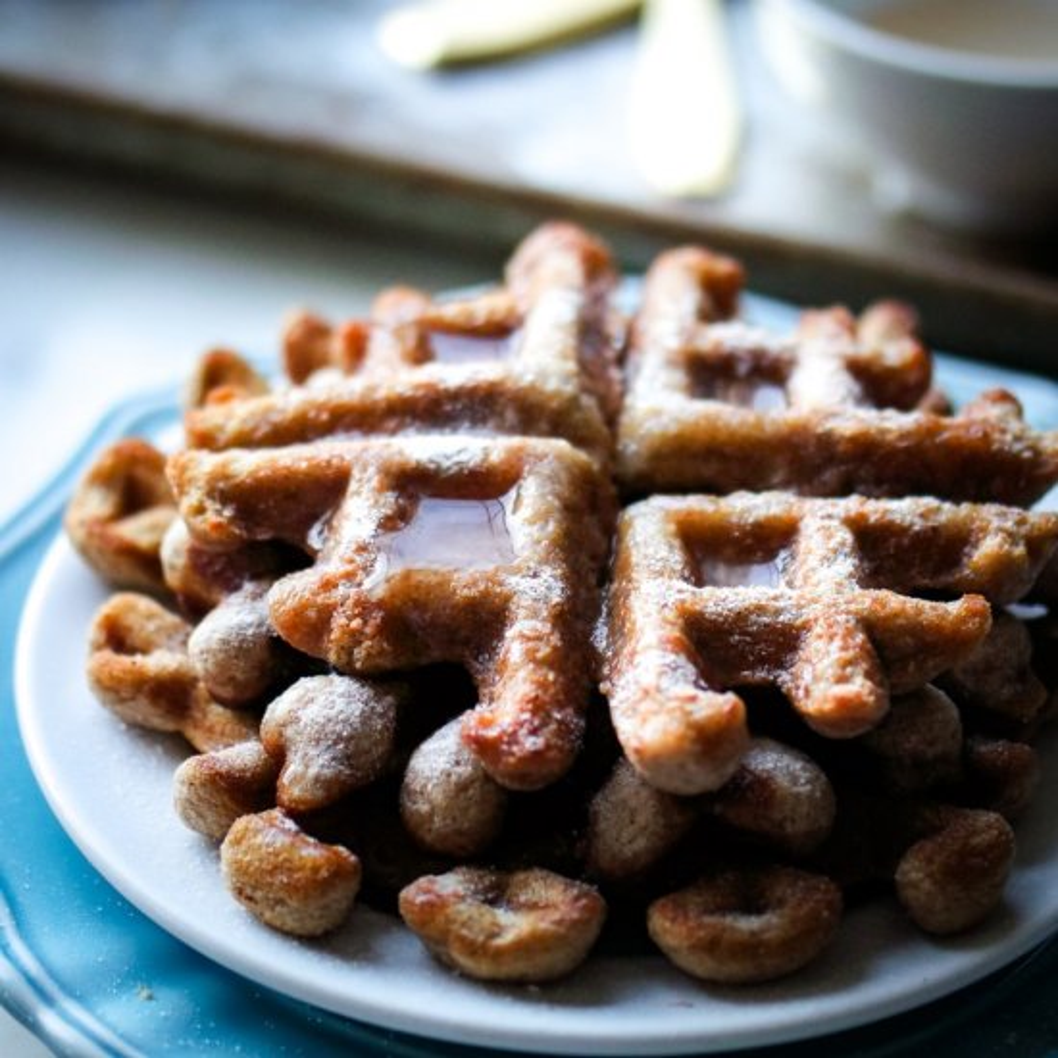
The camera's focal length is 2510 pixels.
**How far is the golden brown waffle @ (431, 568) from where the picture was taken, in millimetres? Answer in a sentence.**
The golden brown waffle @ (431, 568) is at a depth of 436 millimetres.

